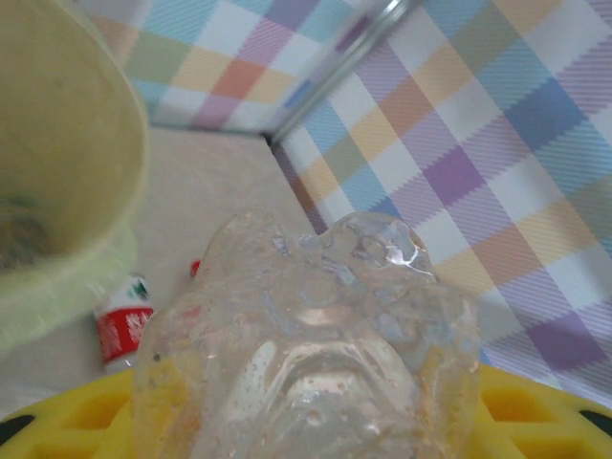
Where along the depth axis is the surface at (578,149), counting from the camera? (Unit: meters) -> 0.600
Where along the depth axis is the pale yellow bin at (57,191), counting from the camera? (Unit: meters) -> 0.313
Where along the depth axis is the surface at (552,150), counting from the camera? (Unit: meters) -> 0.622
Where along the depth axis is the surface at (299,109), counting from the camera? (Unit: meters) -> 0.892
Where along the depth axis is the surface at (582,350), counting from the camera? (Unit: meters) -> 0.630
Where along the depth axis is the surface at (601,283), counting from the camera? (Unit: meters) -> 0.604
